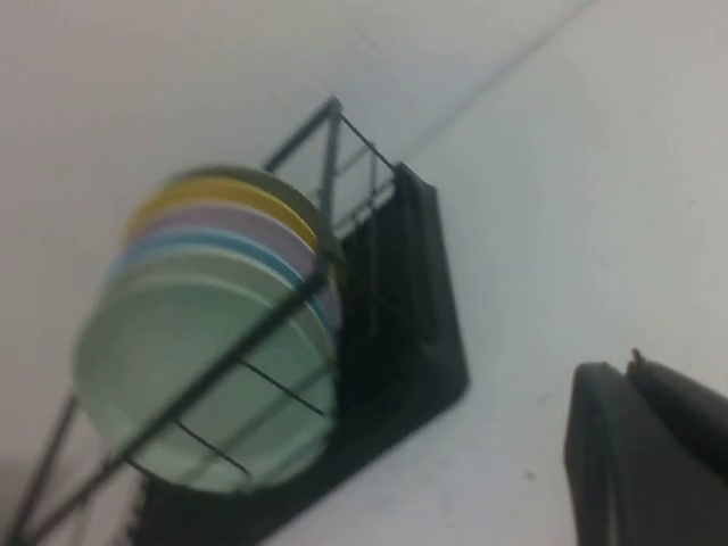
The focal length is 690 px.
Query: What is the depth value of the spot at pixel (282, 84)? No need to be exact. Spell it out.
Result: Seventy-six centimetres.
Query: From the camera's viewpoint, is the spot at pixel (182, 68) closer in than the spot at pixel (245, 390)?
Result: Nope.
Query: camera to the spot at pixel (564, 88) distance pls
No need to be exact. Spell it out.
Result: Sixty-two centimetres.
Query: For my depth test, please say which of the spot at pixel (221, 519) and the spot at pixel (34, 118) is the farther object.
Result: The spot at pixel (34, 118).
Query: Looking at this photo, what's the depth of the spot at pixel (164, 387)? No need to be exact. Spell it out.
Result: Fifty centimetres.
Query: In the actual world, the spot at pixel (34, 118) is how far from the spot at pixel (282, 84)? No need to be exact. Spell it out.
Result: Twenty-eight centimetres.
